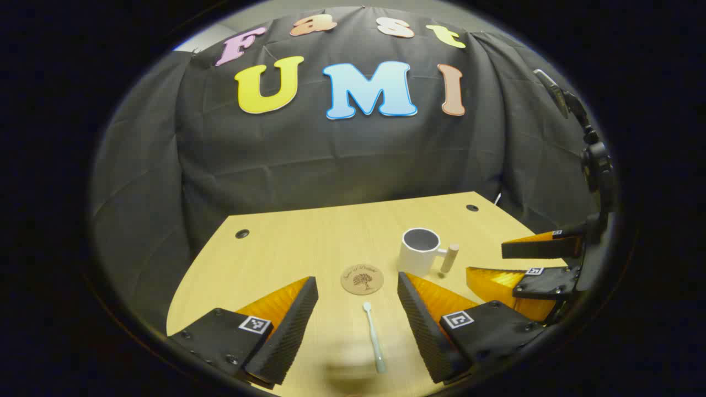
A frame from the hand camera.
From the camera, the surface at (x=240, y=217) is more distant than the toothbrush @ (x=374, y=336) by 42 centimeters.
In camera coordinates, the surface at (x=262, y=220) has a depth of 62 centimeters.
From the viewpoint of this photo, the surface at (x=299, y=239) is 51 centimeters away.
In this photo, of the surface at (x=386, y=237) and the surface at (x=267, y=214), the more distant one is the surface at (x=267, y=214).
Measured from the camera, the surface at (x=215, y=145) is 61 centimeters away.
